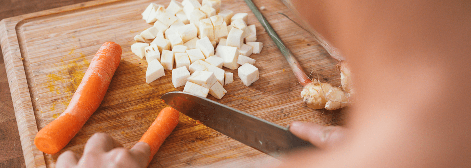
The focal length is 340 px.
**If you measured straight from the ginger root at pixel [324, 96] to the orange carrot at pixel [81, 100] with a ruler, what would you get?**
29.5 centimetres

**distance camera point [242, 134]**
38.8 centimetres

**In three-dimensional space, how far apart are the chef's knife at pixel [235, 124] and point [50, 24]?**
37.0 centimetres

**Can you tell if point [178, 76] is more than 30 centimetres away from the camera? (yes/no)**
yes

